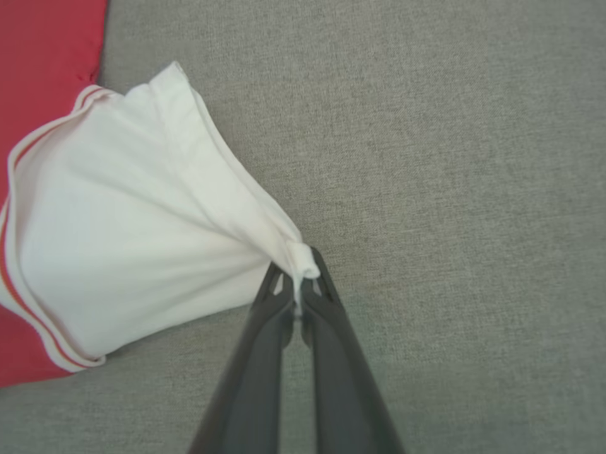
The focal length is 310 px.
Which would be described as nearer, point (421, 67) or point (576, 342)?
point (576, 342)

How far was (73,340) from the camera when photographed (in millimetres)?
129

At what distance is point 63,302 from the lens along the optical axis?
0.397ft

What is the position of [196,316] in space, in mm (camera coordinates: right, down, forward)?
(-48, 40, 137)

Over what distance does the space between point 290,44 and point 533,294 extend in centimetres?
17.3

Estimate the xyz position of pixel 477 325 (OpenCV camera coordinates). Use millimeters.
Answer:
(76, 43, 139)

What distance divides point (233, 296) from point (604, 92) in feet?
0.70

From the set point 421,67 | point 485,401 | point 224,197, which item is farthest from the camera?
point 421,67

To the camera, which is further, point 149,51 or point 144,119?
point 149,51

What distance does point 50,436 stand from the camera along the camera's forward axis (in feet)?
0.45

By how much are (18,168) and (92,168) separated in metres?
0.04

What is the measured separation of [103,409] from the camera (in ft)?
0.45

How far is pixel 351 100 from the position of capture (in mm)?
160

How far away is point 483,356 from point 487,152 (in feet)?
0.31

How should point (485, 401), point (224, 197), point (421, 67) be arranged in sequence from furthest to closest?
point (421, 67) → point (485, 401) → point (224, 197)

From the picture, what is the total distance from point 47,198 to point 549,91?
0.798 ft

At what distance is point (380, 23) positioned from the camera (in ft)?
0.56

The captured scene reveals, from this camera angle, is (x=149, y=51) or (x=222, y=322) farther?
(x=149, y=51)

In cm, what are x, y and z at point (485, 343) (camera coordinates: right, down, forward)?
(7.9, 5.0, 13.7)

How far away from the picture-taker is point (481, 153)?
0.15m

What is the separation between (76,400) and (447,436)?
169 millimetres

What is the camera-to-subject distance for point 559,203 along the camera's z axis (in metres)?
0.15

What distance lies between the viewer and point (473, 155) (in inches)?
6.02
